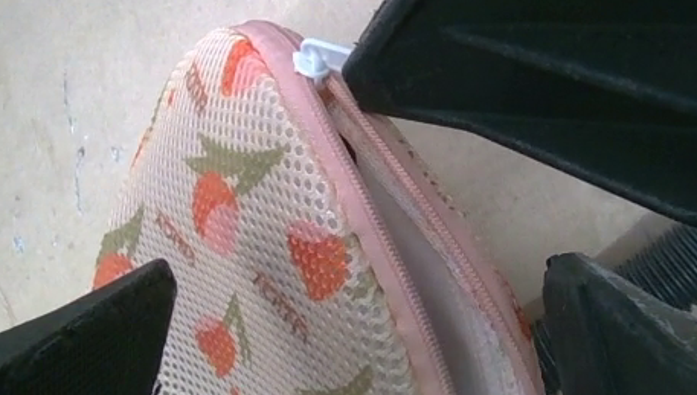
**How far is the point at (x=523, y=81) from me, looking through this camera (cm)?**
10.9 cm

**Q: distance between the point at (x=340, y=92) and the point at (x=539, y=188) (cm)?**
11.8 cm

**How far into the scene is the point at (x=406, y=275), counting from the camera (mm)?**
135 mm

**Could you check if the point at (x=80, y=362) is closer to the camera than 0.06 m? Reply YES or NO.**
NO

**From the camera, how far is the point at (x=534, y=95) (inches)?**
4.3 in

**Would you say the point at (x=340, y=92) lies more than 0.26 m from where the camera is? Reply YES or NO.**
NO

